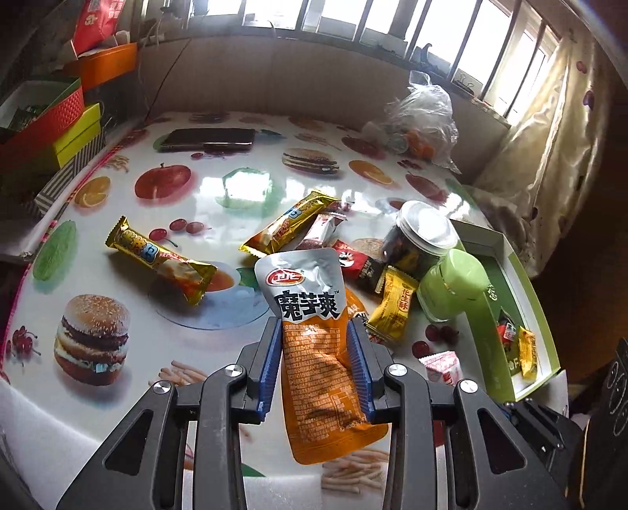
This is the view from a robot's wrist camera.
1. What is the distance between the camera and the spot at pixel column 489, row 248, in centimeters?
32.5 centimeters
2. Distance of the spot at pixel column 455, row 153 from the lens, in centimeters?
60.9 centimeters
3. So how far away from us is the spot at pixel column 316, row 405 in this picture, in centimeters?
10.2 centimeters
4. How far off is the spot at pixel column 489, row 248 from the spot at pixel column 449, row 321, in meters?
0.200 meters
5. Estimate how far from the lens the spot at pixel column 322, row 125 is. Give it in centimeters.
48.5 centimeters
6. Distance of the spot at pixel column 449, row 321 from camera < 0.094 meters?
no
